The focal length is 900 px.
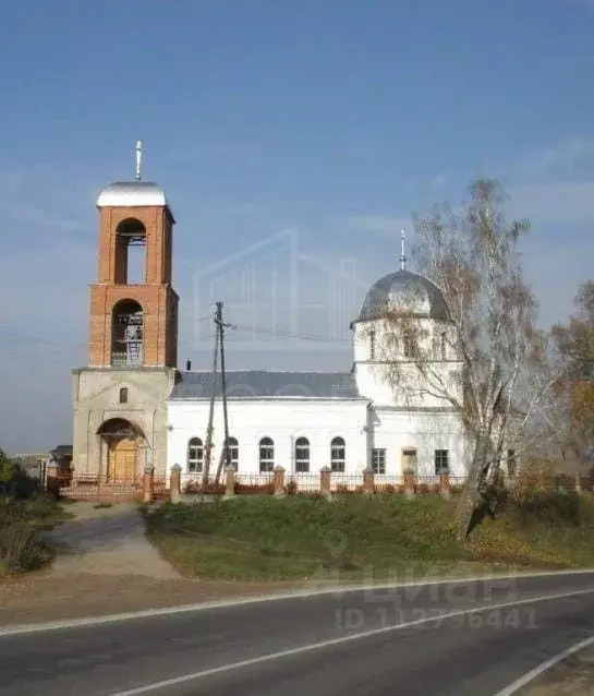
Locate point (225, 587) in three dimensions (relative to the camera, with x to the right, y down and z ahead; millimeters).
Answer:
(-1594, 5300, 20016)

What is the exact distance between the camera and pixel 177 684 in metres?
9.37

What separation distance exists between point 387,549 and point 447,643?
17473mm

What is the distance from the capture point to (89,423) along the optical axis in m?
41.6

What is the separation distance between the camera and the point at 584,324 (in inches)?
1957

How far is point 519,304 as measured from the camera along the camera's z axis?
3297cm

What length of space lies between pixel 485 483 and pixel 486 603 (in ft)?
58.5

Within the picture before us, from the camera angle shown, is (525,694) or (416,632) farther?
(416,632)

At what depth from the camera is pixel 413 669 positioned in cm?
1061

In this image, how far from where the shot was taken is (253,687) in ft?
30.6

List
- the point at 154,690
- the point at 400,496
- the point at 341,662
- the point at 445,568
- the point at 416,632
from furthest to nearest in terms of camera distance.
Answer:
the point at 400,496 > the point at 445,568 > the point at 416,632 > the point at 341,662 > the point at 154,690

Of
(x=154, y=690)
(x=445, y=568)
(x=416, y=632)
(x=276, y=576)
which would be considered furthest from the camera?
(x=445, y=568)

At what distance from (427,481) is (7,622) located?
95.2ft

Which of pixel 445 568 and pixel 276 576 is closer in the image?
pixel 276 576

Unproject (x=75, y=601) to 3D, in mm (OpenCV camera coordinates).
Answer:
(-4213, 4825, 17203)

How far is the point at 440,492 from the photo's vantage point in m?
39.3

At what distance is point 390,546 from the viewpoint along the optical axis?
30.8 metres

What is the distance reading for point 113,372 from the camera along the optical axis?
4147 centimetres

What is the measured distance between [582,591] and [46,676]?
48.6 feet

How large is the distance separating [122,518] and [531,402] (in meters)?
15.7

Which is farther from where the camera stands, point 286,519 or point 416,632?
point 286,519

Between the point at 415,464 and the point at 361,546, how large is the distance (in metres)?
13.3

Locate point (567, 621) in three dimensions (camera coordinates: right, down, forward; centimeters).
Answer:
(465, 470, 1555)
